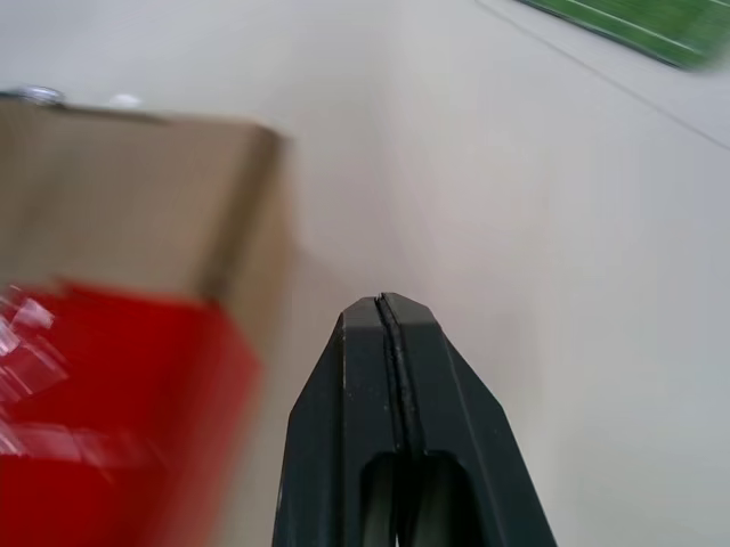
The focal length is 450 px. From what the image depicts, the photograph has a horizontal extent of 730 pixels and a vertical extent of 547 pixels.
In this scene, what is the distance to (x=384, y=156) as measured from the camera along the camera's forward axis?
0.641 ft

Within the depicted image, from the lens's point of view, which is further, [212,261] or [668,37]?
[668,37]

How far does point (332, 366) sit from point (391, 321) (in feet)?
0.04

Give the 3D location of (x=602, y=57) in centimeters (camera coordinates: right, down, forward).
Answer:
(12.4, -11.0, 22.6)

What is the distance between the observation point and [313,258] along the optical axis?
6.61 inches

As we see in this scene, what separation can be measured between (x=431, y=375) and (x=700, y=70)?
0.25m

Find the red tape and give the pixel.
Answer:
[102, 409]

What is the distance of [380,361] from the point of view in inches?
2.64

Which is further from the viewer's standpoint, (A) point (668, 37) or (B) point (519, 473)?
(A) point (668, 37)

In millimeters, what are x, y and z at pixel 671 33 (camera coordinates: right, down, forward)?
(163, -125, 233)

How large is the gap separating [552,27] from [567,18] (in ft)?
0.04

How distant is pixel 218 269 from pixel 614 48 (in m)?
0.24

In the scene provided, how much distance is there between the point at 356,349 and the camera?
0.226ft

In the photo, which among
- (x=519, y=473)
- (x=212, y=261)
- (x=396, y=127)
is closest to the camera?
(x=519, y=473)

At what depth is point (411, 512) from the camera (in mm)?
60

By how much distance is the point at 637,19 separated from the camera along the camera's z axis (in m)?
0.24

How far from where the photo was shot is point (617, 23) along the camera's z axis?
0.24m

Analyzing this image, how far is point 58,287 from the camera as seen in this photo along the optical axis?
95 mm
